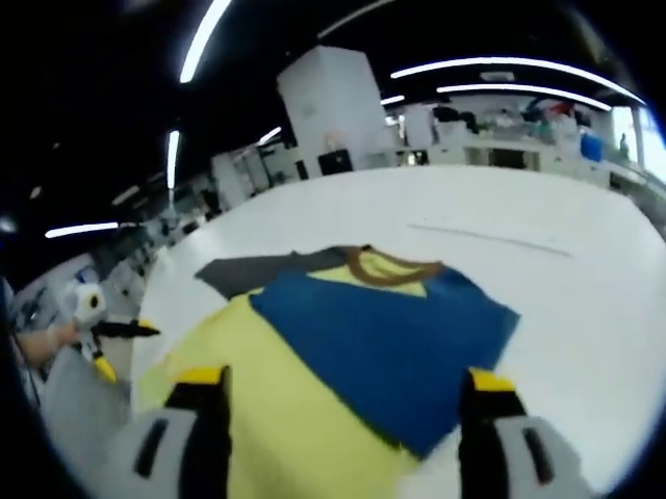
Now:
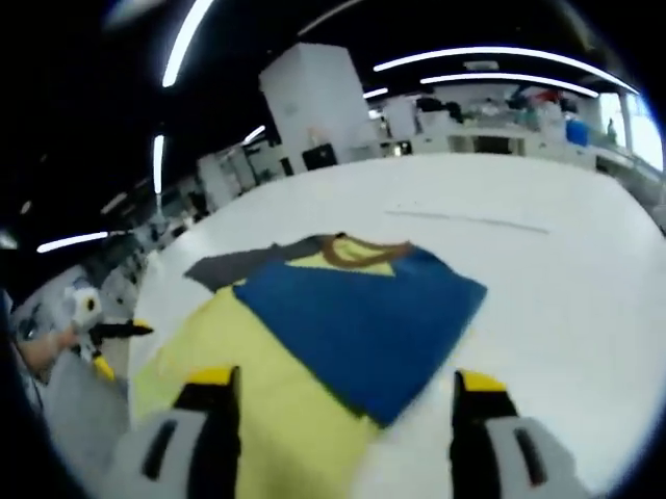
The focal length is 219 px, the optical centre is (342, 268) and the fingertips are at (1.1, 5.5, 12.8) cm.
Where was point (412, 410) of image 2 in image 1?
[446, 444]
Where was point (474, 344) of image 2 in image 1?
[507, 373]
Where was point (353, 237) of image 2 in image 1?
[380, 251]
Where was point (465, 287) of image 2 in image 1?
[498, 312]
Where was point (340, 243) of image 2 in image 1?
[367, 257]
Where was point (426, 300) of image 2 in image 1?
[460, 326]
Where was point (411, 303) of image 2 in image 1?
[445, 327]
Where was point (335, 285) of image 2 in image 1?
[361, 302]
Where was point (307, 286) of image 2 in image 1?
[330, 301]
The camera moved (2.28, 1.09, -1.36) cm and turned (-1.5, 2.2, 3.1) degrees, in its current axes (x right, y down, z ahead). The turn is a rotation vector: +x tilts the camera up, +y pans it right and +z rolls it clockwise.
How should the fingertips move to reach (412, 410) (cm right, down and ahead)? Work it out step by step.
Same point in image 1: (446, 444)
Lens distortion: too large to triangulate
Estimated depth: about 12.0 cm
Right of the camera: about 4.7 cm
Down from the camera: about 9.6 cm
From the fingertips = (right, down, depth) - fingertips = (4.7, 9.6, 12.0) - (1.1, 5.5, 12.8) = (3.6, 4.1, -0.8) cm
Between the fingers? no
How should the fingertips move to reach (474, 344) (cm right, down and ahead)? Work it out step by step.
Same point in image 1: (507, 373)
Lens distortion: too large to triangulate
Estimated depth: about 14.4 cm
Right of the camera: about 10.5 cm
Down from the camera: about 6.1 cm
From the fingertips = (right, down, depth) - fingertips = (10.5, 6.1, 14.4) - (1.1, 5.5, 12.8) = (9.4, 0.6, 1.6) cm
Between the fingers? no
